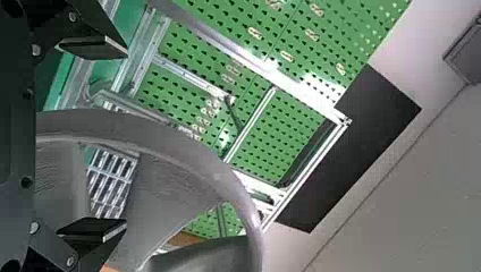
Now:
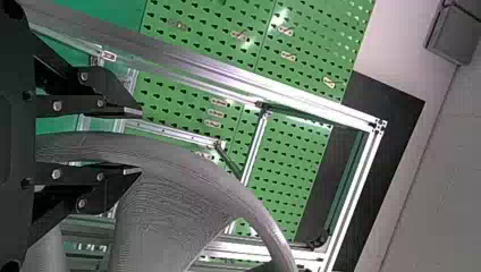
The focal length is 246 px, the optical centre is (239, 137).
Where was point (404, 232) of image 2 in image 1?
[363, 214]
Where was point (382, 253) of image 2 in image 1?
[339, 225]
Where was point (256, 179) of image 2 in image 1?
[253, 137]
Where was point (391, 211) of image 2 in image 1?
[359, 194]
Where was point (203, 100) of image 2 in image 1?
[224, 56]
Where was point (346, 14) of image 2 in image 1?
[378, 8]
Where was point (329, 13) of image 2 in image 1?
[363, 2]
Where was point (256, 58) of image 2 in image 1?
[282, 29]
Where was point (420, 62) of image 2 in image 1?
[432, 72]
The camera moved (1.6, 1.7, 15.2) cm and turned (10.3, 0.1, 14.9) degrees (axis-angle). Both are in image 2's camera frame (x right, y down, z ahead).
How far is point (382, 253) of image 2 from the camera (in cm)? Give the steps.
In image 1: (339, 225)
Lens distortion: small
With the camera's turn undone = (339, 225) rotated by (-10.3, -0.1, -14.9) degrees = (373, 246)
Shift in x = 373 − 382 = -9 px, too small to triangulate
Depth ≈ 165.0 cm
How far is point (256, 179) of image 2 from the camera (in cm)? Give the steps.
In image 1: (253, 137)
Lens distortion: small
With the camera's turn undone = (253, 137) rotated by (-10.3, -0.1, -14.9) degrees = (258, 178)
Shift in x = 258 − 256 = 2 px, too small to triangulate
Depth ≈ 120.3 cm
